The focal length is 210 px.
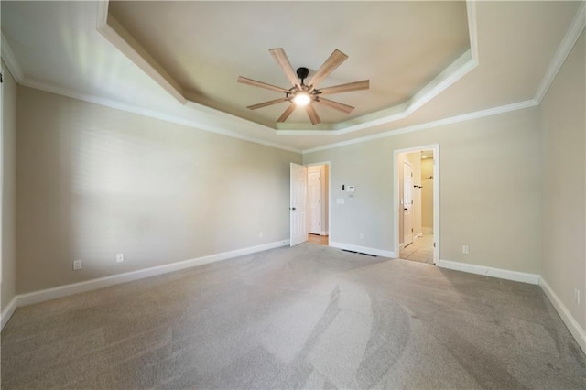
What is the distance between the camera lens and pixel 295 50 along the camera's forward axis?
7.20ft

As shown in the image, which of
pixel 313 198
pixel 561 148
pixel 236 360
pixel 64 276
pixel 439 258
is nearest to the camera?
pixel 236 360

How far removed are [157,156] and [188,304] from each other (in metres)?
2.28

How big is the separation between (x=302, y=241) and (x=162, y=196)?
3.45 metres

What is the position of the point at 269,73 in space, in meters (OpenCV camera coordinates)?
(-0.29, -1.51, 2.58)

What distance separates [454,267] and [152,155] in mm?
5203

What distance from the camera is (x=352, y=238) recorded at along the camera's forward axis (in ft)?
15.6

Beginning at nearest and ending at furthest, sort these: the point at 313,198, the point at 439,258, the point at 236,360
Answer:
the point at 236,360 < the point at 439,258 < the point at 313,198

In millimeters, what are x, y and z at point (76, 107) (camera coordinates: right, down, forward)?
(-2757, -1113, 2645)

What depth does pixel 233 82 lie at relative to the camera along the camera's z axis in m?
2.83

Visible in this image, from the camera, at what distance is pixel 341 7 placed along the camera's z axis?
1700 millimetres

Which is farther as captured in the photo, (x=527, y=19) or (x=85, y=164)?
(x=85, y=164)

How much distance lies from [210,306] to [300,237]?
3.35 m

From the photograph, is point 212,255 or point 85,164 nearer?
point 85,164

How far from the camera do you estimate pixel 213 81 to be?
2814 millimetres

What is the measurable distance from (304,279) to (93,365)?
225 cm

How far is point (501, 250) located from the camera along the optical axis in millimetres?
3111

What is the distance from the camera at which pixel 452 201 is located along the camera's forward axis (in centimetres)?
352

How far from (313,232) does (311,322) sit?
5082mm

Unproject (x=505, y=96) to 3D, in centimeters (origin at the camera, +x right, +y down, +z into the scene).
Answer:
(285, -132, 278)

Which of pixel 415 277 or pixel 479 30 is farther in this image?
pixel 415 277

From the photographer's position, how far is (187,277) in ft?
10.3

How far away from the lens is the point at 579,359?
1533 mm
